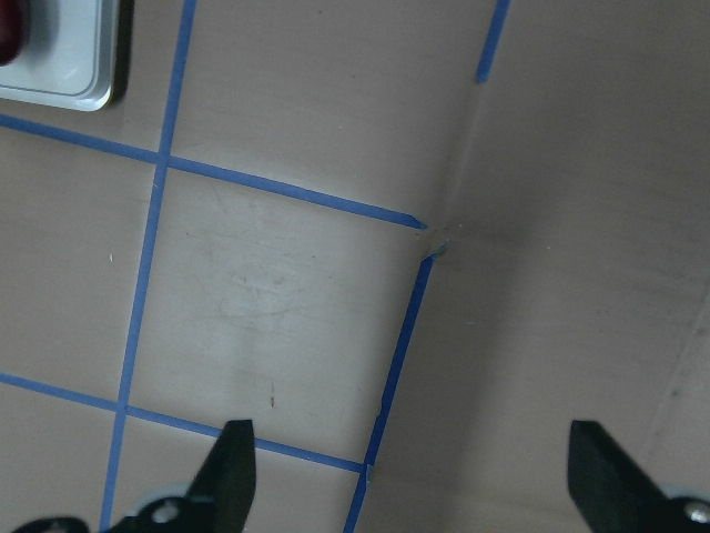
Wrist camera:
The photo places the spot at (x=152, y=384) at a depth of 484 mm.
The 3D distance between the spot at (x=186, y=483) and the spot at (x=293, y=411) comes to 134 mm.
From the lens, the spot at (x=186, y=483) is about 508 mm away.
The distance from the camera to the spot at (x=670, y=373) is 464 mm.
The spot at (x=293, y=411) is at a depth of 487 mm.
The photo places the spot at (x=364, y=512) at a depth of 512 mm.
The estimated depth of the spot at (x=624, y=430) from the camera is 480 mm.
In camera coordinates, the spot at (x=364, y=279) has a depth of 452 mm.
